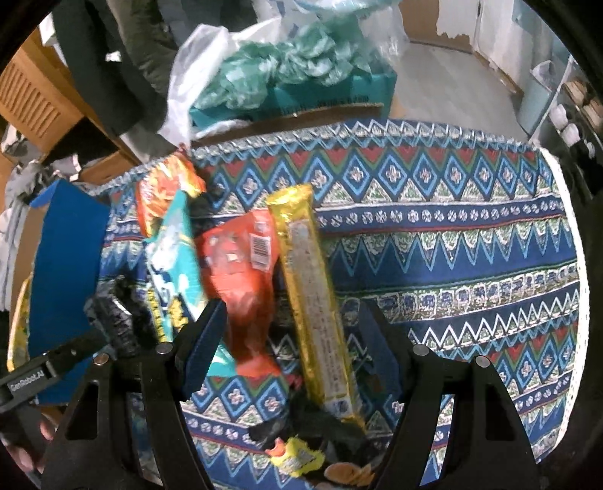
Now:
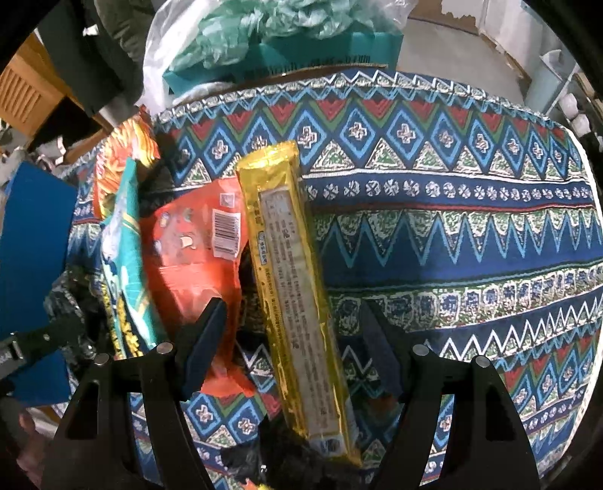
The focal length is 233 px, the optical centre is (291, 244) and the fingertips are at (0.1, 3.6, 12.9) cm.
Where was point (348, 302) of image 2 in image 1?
[351, 301]
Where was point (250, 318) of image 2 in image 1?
[277, 315]
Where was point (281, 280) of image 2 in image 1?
[305, 283]
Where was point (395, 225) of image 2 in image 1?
[383, 245]
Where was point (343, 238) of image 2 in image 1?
[346, 255]
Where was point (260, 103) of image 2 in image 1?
[282, 150]
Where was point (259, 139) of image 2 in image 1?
[282, 179]
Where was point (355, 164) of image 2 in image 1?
[354, 199]
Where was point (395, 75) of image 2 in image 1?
[386, 123]
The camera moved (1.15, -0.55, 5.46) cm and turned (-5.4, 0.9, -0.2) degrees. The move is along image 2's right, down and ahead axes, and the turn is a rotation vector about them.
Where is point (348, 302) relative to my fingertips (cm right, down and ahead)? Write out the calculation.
Same point in image 1: (351, 301)
Lens distortion: small
Without the rotation = (351, 301) rotated by (5.4, -0.9, 0.2) degrees = (346, 278)
Parallax in y = 278 - 302 = -24 px
Pixels from centre = 278 - 244 = 34 px
Depth = (focal length * move down - pixels from centre * move ahead) / parallax = (233 * (-0.55) - 34 * 5.46) / (-24) = (-128.15 - 185.64) / (-24) = -313.79 / (-24) = 13.1 cm
Right of the camera ~ 3.3 cm
Down from the camera ~ 3.4 cm
Offset = (right, down, depth) - fingertips = (3.3, 3.4, 13.1) - (0.1, 3.6, 12.9) = (3.2, -0.2, 0.2) cm
If I closed now, would that point be between the fingertips? maybe
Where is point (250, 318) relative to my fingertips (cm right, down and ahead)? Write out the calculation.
Same point in image 1: (277, 315)
Lens distortion: small
Without the rotation = (277, 315) rotated by (5.4, -0.9, 0.2) degrees = (273, 292)
Parallax in y = 292 - 318 = -26 px
Pixels from centre = 292 - 244 = 48 px
Depth = (focal length * move down - pixels from centre * move ahead) / parallax = (233 * (-0.55) - 48 * 5.46) / (-26) = (-128.15 - 262.08) / (-26) = -390.23 / (-26) = 15.0 cm
Right of the camera ~ -2.8 cm
Down from the camera ~ 5.0 cm
Offset = (right, down, depth) - fingertips = (-2.8, 5.0, 15.0) - (0.1, 3.6, 12.9) = (-2.9, 1.4, 2.1) cm
If I closed now, would that point be between the fingertips? no
